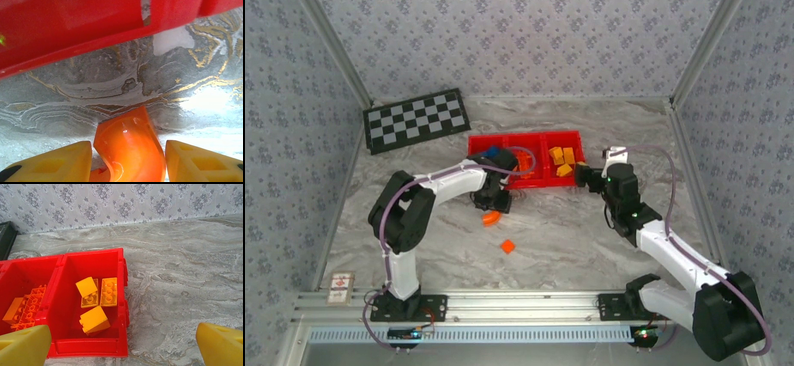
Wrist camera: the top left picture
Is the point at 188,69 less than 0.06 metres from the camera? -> nope
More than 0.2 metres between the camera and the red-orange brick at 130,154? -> nope
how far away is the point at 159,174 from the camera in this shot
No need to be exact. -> 0.09 metres
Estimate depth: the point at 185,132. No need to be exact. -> 0.10 metres
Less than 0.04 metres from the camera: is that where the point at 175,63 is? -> nope
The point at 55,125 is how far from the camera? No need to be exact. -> 0.10 metres
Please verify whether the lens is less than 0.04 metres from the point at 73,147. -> nope
